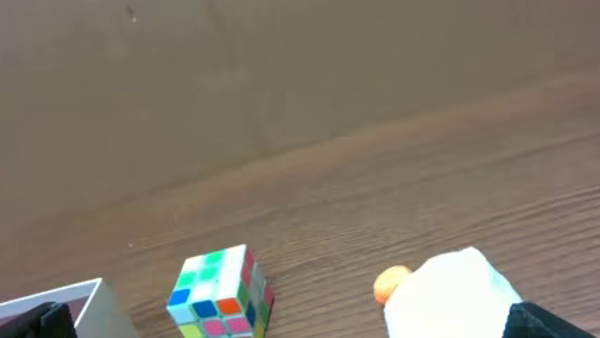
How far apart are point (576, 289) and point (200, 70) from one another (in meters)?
0.474

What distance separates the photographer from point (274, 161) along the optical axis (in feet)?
2.090

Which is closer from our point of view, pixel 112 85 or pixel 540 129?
pixel 540 129

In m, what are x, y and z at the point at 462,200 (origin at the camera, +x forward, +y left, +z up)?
(0.422, -0.149, -0.029)

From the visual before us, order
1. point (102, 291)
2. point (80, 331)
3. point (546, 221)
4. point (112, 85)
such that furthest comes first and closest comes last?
point (112, 85) → point (546, 221) → point (102, 291) → point (80, 331)

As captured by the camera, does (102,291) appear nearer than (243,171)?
Yes

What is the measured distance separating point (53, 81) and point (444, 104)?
0.528 m

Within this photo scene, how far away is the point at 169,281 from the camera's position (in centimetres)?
45.7

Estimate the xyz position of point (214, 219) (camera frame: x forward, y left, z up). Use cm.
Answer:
(54.2, 10.4, -6.1)

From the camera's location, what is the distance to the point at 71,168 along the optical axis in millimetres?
661

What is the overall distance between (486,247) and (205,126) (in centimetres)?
40.2

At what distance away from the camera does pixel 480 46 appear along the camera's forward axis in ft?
1.863

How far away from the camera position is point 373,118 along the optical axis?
614mm

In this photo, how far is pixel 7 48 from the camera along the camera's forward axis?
0.583 metres

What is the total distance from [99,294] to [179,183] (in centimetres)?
36.0

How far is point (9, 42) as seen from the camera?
1.903 feet

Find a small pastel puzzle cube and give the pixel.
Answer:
(219,300)

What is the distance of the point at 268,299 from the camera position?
374mm
